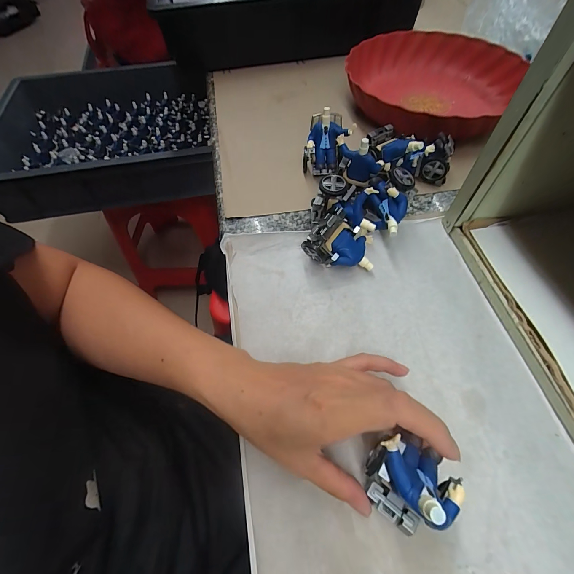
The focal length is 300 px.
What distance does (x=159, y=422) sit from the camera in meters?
0.291

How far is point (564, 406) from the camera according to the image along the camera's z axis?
0.215 m

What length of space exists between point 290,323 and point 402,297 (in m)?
0.106

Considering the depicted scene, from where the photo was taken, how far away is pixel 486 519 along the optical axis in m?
0.190

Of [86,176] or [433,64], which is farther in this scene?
[86,176]

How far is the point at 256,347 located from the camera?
251 mm

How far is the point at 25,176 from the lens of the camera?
59.5 cm

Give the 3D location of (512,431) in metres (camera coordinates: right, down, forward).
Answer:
(0.162, 0.104, 0.217)

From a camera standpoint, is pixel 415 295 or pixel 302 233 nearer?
pixel 415 295

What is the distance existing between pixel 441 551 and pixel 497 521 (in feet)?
0.136

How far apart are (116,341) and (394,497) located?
0.722ft

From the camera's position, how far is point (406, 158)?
0.344 meters

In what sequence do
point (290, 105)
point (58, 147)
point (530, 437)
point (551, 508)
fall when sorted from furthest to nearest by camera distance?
point (58, 147) > point (290, 105) > point (530, 437) > point (551, 508)

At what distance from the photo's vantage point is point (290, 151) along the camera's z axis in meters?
0.482

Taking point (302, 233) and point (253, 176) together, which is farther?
point (253, 176)

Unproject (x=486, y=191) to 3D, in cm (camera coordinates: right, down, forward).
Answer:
(17.7, -8.5, 26.7)

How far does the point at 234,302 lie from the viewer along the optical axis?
27.6 centimetres

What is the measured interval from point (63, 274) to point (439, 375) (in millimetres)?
322

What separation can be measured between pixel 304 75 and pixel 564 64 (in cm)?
39.4

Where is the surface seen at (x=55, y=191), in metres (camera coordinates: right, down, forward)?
(-0.481, -0.198, 0.627)

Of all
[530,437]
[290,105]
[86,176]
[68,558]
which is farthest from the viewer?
[86,176]

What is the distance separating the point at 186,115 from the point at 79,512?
2.858ft

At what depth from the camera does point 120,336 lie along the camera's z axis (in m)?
0.232
